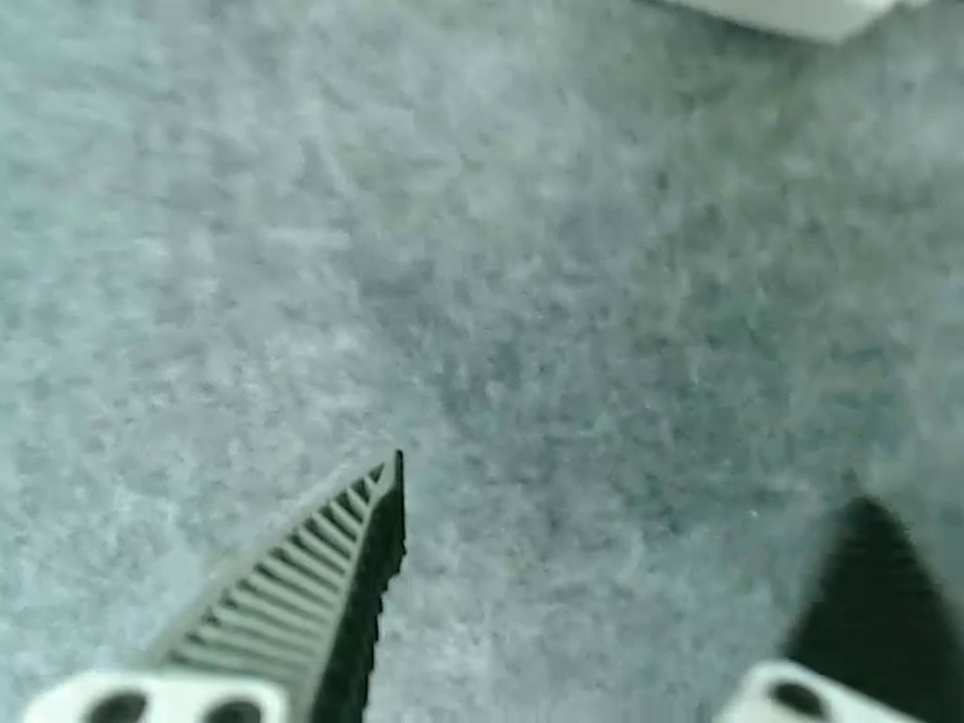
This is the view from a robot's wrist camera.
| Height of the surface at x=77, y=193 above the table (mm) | 0 |
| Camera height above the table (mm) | 133 |
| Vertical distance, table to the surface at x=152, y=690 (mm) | 67 |
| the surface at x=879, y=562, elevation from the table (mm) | 33 |
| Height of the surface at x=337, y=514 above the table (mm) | 31 |
